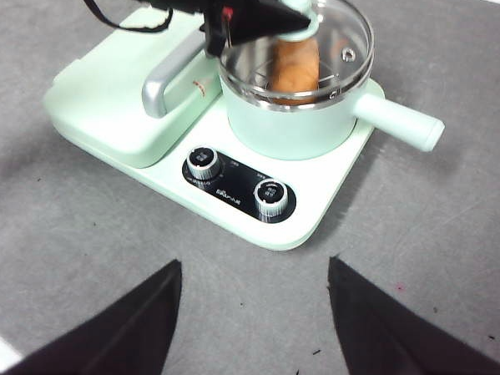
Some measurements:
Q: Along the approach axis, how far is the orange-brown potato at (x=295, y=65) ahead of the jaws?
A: 28.4 cm.
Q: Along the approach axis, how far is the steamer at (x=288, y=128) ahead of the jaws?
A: 25.6 cm.
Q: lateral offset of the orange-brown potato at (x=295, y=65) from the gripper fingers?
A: 4.2 cm right.
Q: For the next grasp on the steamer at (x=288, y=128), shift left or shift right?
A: Right.
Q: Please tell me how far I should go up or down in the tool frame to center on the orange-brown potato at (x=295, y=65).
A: 4.3 cm up.
